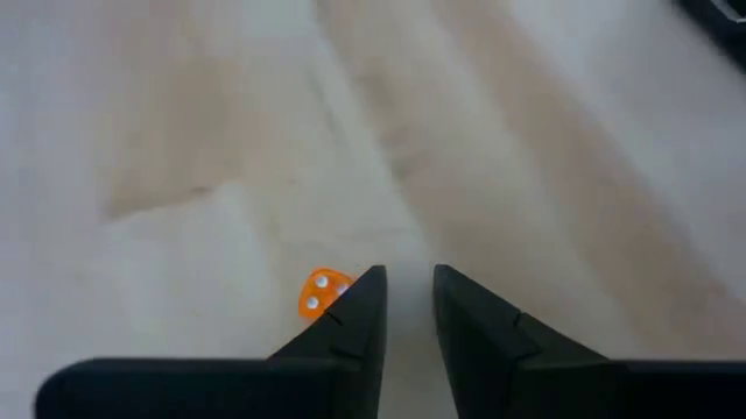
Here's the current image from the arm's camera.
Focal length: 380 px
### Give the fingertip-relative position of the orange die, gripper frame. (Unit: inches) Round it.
left: 1 inch, down: 0 inches, back: 0 inches

